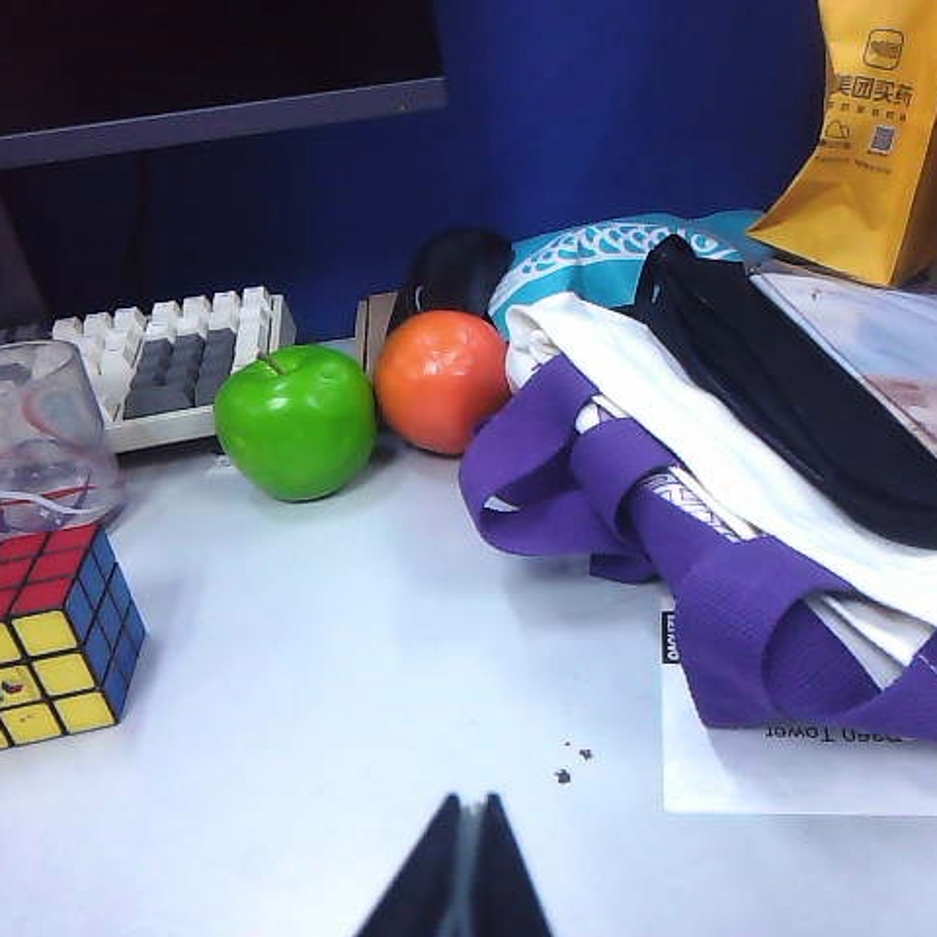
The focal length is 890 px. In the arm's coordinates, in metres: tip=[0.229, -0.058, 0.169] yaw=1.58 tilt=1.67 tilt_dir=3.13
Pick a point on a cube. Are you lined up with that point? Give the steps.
Cube: pixel (26, 639)
Where the gripper would land, going straight down: below the image
Error right in the image ~ -0.190 m
Error up in the image ~ 0.180 m
Image right, in the arm's axes = (cos(yaw), sin(yaw)) = (cos(1.58), sin(1.58)) = (-0.009, 1.000)
Image up, in the arm's axes = (-sin(yaw), cos(yaw)) = (-1.000, -0.009)
Move = error right * image right + error up * image up = -0.190 * (-0.009, 1.000) + 0.180 * (-1.000, -0.009) = (-0.178, -0.192) m
Goal = tip + move = (0.229, -0.058) + (-0.178, -0.192) = (0.051, -0.250) m
Length of the move = sqrt((-0.178)**2 + (-0.192)**2) = 0.262 m
Lined up (within 0.02 m)? 0.262 >= 0.02, so no
